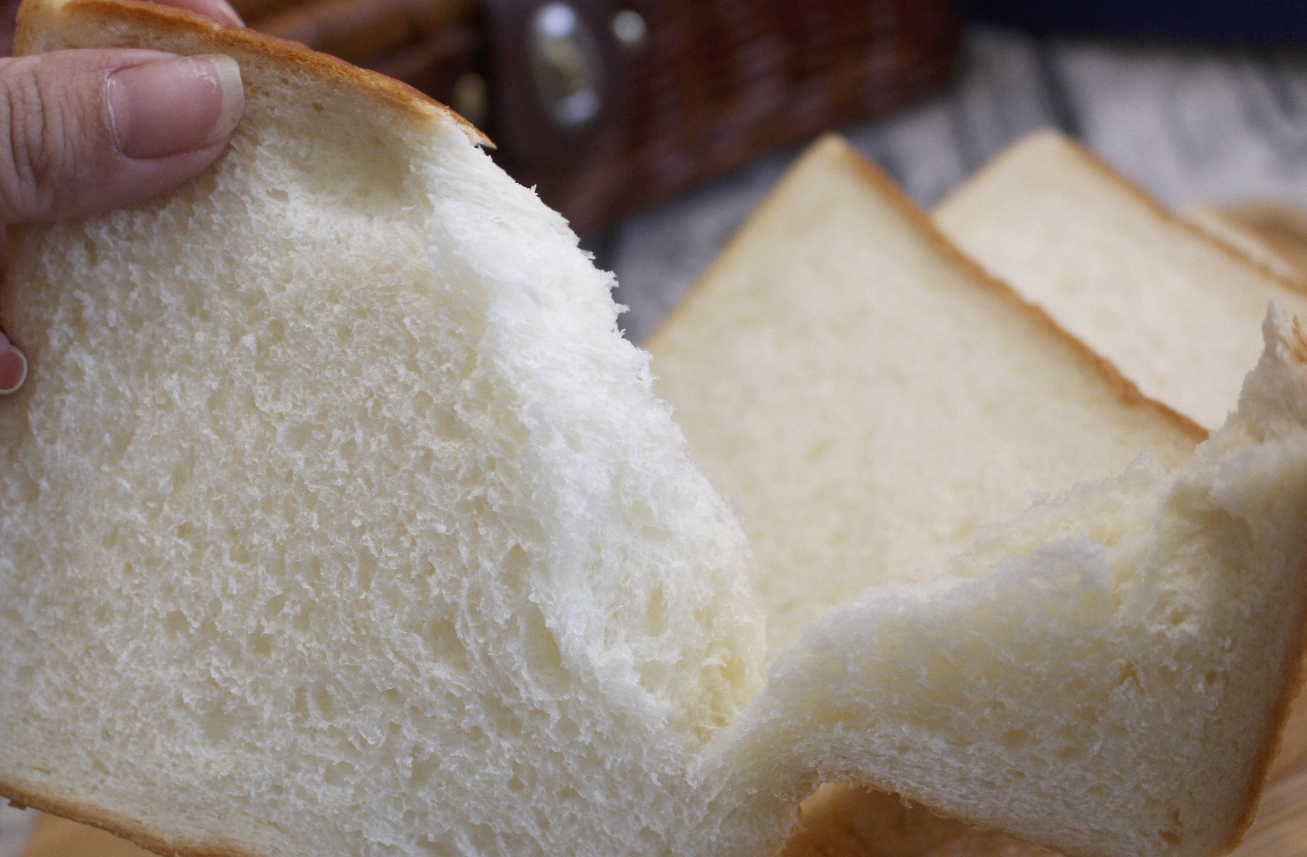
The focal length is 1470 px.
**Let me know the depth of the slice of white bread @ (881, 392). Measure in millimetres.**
268 mm

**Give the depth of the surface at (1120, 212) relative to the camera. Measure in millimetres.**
318 mm

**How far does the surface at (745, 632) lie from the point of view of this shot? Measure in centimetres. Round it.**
21 cm

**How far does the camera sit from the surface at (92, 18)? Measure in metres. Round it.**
0.21 m

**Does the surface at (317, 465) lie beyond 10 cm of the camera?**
yes

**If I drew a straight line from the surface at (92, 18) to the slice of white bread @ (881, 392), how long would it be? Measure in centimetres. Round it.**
15 cm

